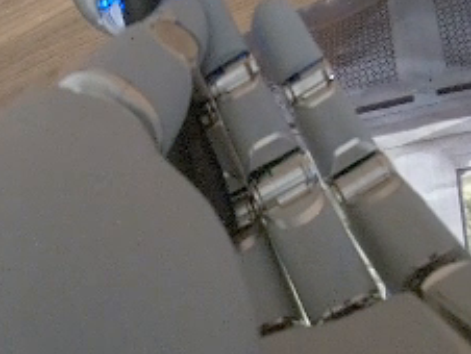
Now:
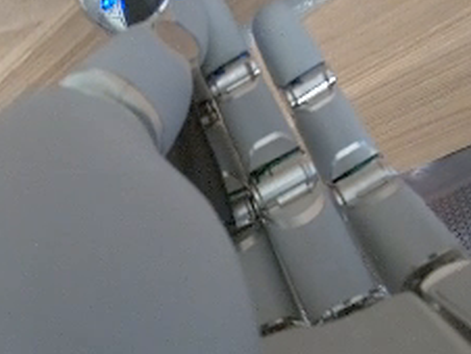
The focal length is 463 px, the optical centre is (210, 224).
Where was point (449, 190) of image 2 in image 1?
[351, 13]
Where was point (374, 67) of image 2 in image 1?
out of view
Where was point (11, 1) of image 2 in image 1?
out of view
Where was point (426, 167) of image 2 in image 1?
out of view
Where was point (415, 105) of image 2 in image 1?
out of view
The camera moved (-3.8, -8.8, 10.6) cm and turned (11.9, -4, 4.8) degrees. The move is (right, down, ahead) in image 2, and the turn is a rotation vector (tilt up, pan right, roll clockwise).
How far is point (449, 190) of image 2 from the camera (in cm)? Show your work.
Same point in image 1: (351, 13)
Lens distortion: small, but non-square pixels can throw off triangulation
Depth by eye ≈ 40.5 cm
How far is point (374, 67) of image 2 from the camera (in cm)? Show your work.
Same point in image 1: out of view, so can't triangulate
Depth by eye ≈ 28.7 cm
